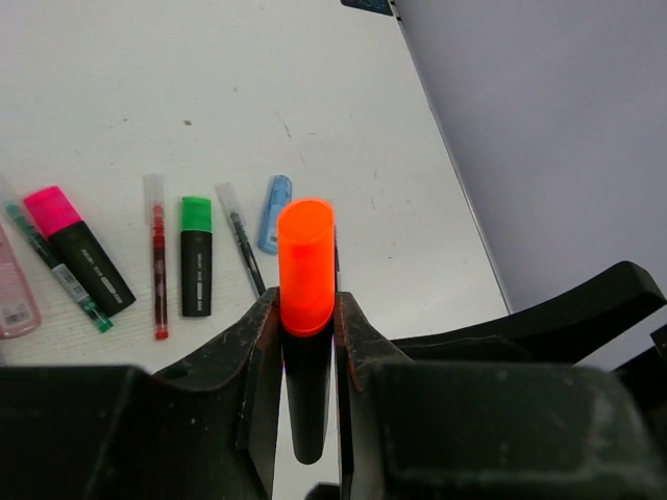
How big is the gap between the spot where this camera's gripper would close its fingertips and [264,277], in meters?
0.250

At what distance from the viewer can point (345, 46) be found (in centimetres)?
55.0

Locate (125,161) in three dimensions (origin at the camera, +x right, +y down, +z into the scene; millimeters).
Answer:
(-172, -79, 349)

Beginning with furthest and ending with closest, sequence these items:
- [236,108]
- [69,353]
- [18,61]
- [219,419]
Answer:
[236,108], [18,61], [69,353], [219,419]

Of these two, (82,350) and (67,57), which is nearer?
(82,350)

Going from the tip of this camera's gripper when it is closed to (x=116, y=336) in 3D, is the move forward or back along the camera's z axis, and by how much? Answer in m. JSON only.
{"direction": "forward", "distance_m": 0.162}

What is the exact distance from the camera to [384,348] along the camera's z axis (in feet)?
0.299

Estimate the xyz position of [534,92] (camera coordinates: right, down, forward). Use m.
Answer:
(0.287, -0.223, 0.557)

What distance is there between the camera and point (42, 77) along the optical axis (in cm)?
32.9

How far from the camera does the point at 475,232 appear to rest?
60.3 cm

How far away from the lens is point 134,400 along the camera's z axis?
0.141 feet

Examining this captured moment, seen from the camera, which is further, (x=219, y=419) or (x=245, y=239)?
(x=245, y=239)

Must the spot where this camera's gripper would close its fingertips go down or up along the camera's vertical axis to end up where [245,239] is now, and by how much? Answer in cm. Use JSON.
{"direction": "up", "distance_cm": 3.1}

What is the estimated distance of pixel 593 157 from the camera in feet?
1.715

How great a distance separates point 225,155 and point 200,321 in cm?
16.4

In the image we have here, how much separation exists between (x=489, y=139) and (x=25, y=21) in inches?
22.53

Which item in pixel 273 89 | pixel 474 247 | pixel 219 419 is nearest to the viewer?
pixel 219 419

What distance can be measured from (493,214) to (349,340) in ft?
2.002

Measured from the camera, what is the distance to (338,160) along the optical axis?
1.598 feet

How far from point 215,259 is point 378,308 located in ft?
0.633

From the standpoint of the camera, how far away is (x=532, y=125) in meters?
0.569

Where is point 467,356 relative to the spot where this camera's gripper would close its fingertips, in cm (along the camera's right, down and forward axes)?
(6.3, 2.5, 1.7)

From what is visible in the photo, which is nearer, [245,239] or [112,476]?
[112,476]

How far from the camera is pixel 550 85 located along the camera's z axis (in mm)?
540

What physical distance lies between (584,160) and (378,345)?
1.853 feet

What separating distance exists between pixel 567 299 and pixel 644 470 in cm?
15.4

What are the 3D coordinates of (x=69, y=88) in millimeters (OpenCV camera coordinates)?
(-215, -139, 339)
